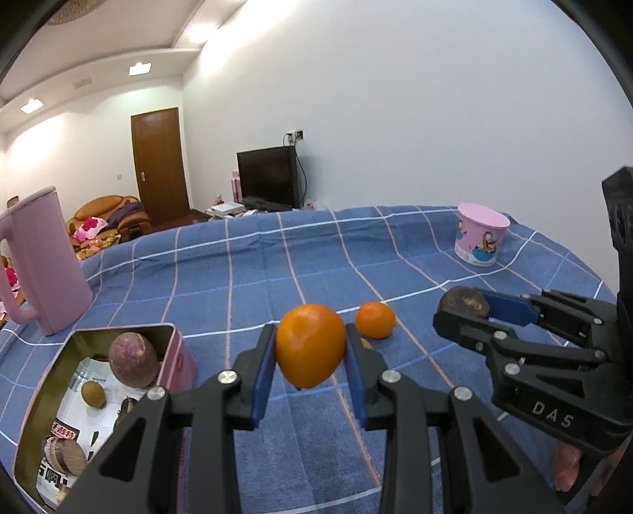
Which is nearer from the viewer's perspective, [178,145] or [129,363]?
[129,363]

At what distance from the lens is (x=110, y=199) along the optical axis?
263.2cm

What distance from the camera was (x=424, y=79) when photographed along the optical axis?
76.4cm

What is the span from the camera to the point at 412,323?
23.7 cm

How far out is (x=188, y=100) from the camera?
285.1 centimetres

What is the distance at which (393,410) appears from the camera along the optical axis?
6.5cm

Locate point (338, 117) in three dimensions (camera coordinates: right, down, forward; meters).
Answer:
(0.171, -0.917, 1.237)

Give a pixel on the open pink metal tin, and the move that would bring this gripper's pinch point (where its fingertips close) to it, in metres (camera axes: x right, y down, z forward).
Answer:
[174, 336], offset (-0.109, 0.019, 0.039)

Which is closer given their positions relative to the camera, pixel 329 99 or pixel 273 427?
pixel 273 427

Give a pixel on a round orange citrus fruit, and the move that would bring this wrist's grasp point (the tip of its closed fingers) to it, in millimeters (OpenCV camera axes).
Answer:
[309, 345], offset (0, -3, -31)

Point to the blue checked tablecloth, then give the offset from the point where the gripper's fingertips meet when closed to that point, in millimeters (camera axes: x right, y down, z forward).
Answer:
(277, 269), offset (-46, -36, 220)

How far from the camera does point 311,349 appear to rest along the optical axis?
99mm

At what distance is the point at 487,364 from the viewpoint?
0.285 ft

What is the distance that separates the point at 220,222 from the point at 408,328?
330mm

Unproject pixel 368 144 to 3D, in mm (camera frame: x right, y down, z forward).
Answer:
(325, -691, 1168)

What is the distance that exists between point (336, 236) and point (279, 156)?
1.392 metres

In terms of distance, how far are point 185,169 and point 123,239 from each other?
196.7 centimetres

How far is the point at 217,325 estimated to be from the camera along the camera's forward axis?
0.821 ft

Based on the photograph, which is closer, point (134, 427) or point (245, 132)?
point (134, 427)

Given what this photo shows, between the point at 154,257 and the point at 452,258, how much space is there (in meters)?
0.507
